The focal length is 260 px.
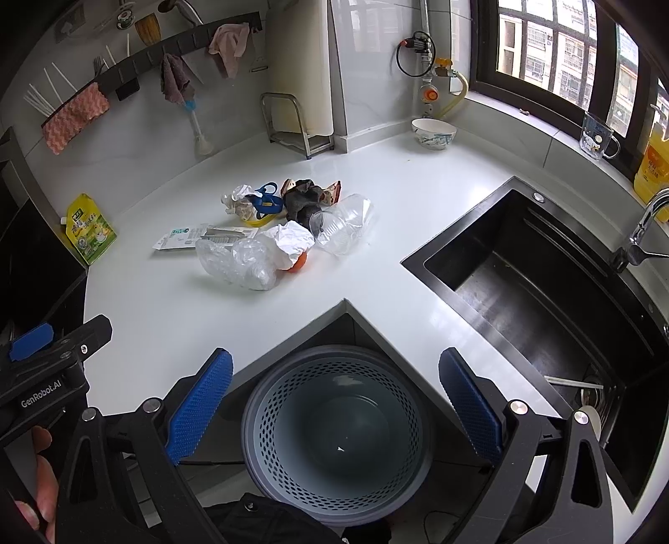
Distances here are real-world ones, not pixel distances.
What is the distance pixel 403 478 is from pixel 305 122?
692 mm

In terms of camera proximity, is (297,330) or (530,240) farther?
(530,240)

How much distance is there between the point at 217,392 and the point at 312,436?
0.48 m

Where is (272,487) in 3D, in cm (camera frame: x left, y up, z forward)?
(8.9, -28.2, 27.0)

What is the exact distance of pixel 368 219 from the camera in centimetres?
38.1

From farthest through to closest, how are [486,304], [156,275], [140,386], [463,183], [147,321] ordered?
[486,304]
[463,183]
[156,275]
[147,321]
[140,386]

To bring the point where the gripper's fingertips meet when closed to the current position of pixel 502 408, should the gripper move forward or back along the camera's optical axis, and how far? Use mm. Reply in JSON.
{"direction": "back", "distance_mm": 63}

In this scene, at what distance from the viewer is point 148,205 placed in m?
0.56

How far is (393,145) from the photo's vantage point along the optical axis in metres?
0.58

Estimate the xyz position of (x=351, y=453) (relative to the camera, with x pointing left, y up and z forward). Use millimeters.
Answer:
(-32, -349, 453)

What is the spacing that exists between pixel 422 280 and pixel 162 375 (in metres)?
0.39

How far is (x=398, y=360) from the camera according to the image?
296 millimetres

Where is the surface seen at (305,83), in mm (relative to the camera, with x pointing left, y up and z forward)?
(64, 427, 417)

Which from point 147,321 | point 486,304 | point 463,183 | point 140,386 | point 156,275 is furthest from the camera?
point 486,304

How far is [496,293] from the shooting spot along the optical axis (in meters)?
0.53

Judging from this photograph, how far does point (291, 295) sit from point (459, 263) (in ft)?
1.10

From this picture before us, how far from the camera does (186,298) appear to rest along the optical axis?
36.3 cm

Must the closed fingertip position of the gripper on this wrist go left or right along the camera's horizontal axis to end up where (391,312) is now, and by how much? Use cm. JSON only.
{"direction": "right", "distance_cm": 6.9}

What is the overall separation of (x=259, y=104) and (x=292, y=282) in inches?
23.00

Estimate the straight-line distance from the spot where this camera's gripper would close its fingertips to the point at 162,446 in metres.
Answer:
0.10

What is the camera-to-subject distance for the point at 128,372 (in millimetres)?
291

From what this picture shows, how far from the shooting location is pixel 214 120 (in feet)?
1.77

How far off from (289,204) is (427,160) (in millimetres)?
358

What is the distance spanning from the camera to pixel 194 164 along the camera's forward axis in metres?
0.59

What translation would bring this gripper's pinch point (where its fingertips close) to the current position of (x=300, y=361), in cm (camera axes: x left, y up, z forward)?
(5.3, -7.4, 23.2)

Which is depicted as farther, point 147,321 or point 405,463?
point 147,321

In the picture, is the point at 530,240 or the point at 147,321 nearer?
the point at 147,321
